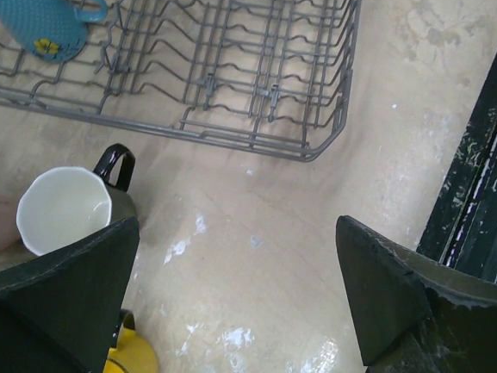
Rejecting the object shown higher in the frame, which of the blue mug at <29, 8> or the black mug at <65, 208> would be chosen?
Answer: the black mug
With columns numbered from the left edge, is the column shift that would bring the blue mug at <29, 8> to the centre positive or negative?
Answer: positive
